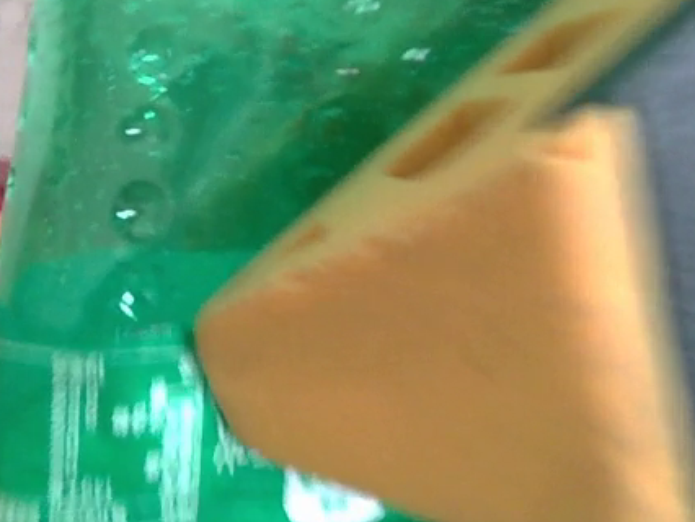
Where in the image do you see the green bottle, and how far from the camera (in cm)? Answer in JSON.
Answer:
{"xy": [235, 90], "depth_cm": 6.9}

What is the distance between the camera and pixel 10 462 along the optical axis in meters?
0.062

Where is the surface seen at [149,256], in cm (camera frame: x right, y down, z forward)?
(-2.0, 0.0, 6.4)

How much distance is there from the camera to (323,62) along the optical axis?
72 millimetres

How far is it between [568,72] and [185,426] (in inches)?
1.85

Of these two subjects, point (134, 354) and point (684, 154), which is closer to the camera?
point (684, 154)

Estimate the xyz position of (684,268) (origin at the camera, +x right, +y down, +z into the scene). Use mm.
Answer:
(22, 0, 43)

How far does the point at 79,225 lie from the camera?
0.063 meters

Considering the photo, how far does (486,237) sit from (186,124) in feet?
0.123

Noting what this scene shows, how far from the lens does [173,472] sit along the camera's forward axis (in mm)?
63

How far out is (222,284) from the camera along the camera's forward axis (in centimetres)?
6.3

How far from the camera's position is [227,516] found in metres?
0.065

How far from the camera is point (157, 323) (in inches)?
2.47

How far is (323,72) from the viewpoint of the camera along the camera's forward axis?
72 millimetres

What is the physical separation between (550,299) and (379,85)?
0.127 feet

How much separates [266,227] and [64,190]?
0.021 m
